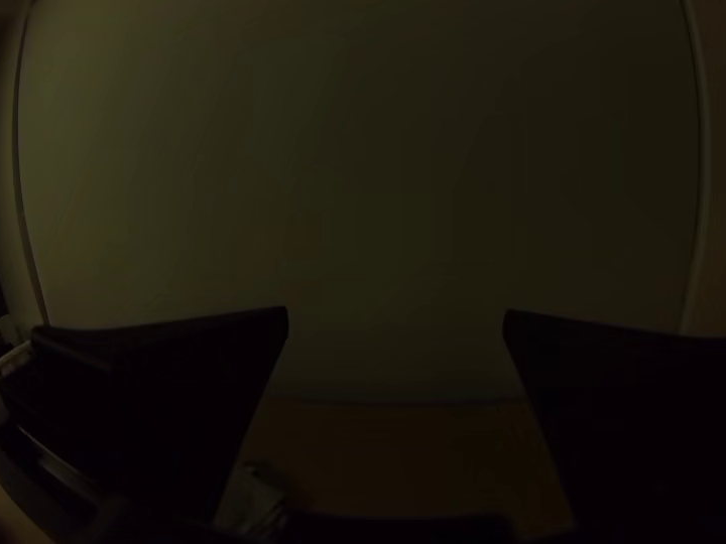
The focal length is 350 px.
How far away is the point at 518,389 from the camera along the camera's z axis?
579 millimetres

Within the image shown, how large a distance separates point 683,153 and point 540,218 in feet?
1.086

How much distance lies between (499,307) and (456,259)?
4.47 inches

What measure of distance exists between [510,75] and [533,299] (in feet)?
1.174

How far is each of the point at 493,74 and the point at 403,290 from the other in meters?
0.358

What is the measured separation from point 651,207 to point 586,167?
162 millimetres

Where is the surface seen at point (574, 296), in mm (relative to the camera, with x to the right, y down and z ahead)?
(354, 51, 509)

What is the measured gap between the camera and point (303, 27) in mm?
411

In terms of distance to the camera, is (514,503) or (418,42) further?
(418,42)

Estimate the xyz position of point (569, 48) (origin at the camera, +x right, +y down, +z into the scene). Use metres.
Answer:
(0.309, -0.333, 0.374)

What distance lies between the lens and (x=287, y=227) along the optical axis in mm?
531

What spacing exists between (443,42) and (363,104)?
14.9 cm

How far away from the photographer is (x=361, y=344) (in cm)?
58.6

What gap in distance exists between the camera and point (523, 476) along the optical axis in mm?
388

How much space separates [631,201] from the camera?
1.443ft

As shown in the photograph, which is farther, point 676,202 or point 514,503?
point 676,202

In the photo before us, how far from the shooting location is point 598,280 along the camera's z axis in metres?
0.493

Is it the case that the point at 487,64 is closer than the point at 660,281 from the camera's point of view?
Yes

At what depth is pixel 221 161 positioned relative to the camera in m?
0.507

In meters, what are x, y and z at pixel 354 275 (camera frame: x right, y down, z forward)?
(-0.013, 0.006, 0.544)

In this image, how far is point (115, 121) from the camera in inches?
19.81
